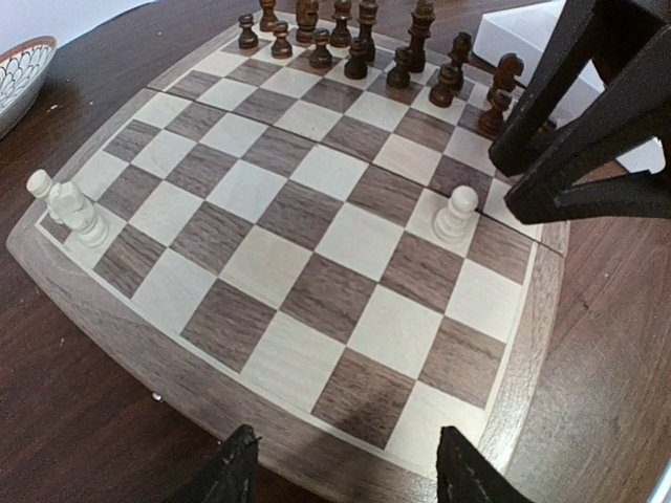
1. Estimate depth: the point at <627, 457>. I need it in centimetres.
13.2 cm from the camera.
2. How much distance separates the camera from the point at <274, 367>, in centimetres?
Roughly 12.8 cm.
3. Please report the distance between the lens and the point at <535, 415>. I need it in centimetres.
It's about 14.5 cm away.
